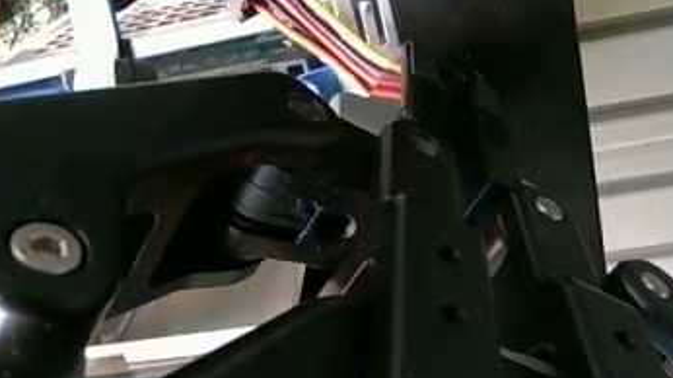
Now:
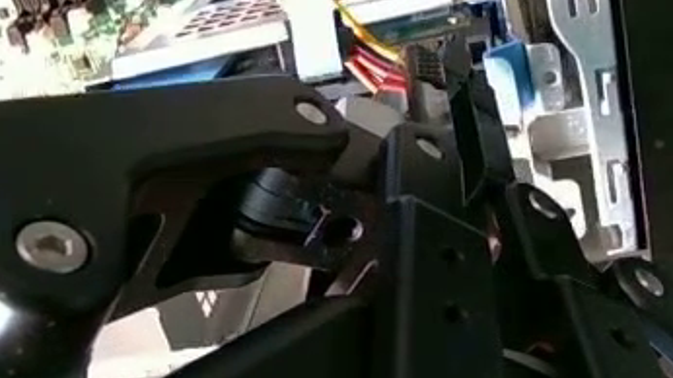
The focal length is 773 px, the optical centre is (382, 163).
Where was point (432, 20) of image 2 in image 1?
[256, 45]
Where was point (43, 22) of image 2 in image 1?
out of view
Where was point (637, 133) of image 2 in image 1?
hidden
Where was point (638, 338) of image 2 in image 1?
on the gripper
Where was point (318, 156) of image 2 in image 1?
on the gripper
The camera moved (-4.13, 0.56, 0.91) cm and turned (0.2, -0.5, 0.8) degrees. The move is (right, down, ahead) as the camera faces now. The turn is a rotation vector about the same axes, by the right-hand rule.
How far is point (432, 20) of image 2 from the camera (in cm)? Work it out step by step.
In image 1: (256, 45)
Lens distortion: small
With the camera's turn undone = (256, 45) rotated by (-0.2, 0.5, -0.8) degrees = (261, 50)
Shift in x = 261 - 432 = -171 px
Pixels from centre = 261 - 382 = -121 px
Depth = (focal length * move right - pixels from centre * move ahead) / shift = (773 * (-4.13) - (-121) * 0.91) / (-171) = (-3192.49 - (-110.11)) / (-171) = -3082.38 / (-171) = 18.0 cm
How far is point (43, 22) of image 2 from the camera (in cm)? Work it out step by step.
In image 1: out of view, so can't triangulate
Depth by eye: about 31.8 cm
